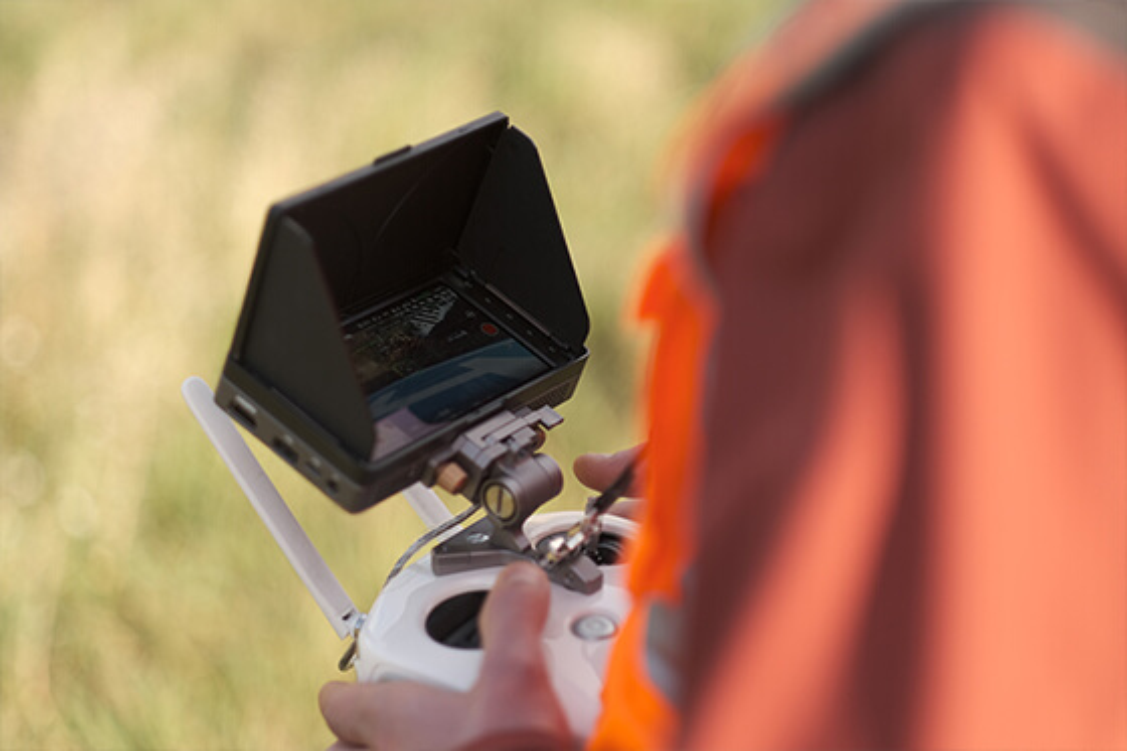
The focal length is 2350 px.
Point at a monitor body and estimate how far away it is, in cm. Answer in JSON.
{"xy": [405, 311], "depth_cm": 98.8}
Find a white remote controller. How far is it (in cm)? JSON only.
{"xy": [439, 603], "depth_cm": 94.7}
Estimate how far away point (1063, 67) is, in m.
0.63
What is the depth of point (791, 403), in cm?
65.5
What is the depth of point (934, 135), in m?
0.63
